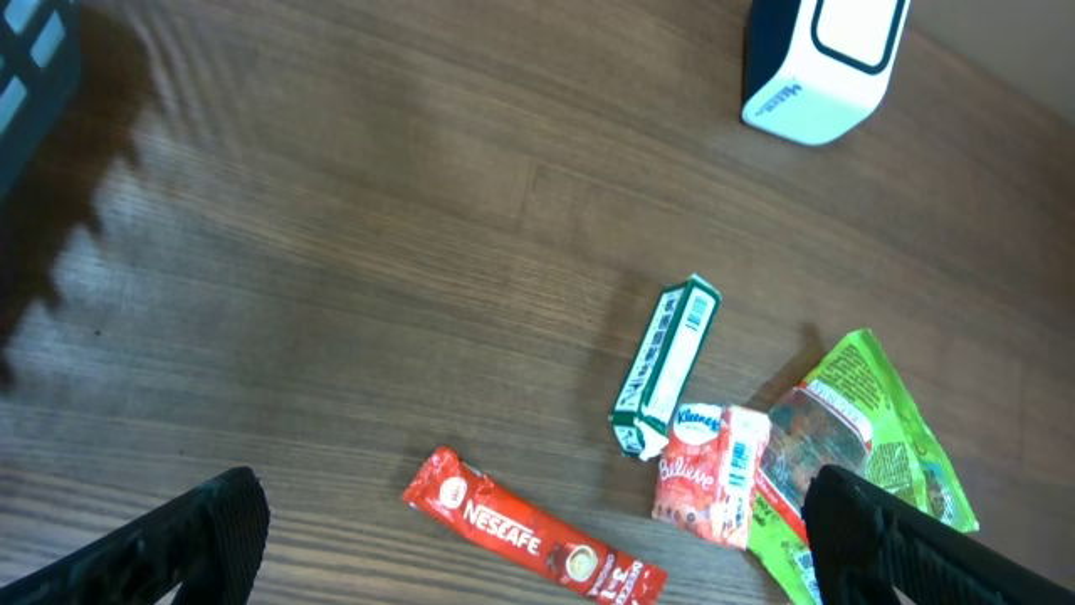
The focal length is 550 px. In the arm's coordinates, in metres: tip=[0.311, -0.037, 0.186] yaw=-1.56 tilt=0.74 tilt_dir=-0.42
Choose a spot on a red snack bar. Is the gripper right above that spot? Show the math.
Red snack bar: pixel (457, 494)
Spot straight below the gripper: (396, 443)
Offset right in the picture ≈ 0.031 m
Offset up in the picture ≈ -0.025 m
Picture right, in the arm's axes = (cos(yaw), sin(yaw)) = (cos(-1.56), sin(-1.56)) = (0.011, -1.000)
Picture up, in the arm's axes = (-sin(yaw), cos(yaw)) = (1.000, 0.011)
Move = offset right × picture right + offset up × picture up = 0.031 × (0.011, -1.000) + (-0.025) × (1.000, 0.011) = (-0.025, -0.031) m
Goal = tip + move = (0.311, -0.037) + (-0.025, -0.031) = (0.286, -0.068) m
Length of the move = √((-0.025)² + (-0.031)²) = 0.040 m
Lined up (within 0.02 m)? 0.040 ≥ 0.02, so no
